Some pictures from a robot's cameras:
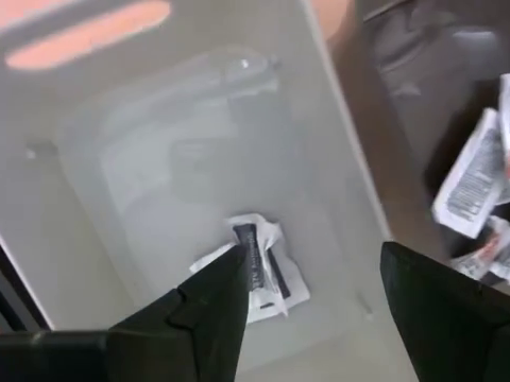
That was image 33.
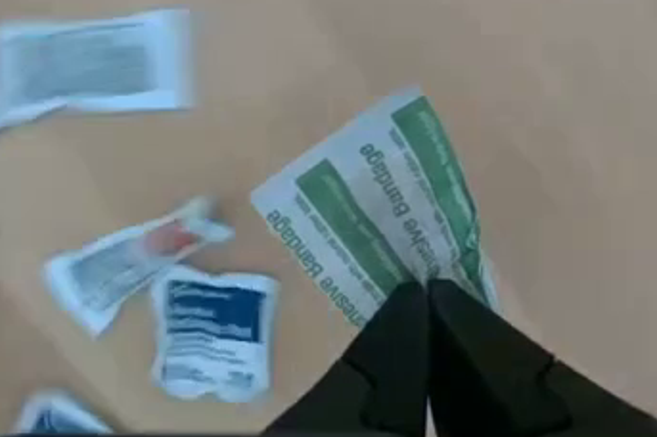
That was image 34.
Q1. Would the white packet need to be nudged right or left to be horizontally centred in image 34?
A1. right

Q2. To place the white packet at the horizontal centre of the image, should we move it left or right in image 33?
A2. left

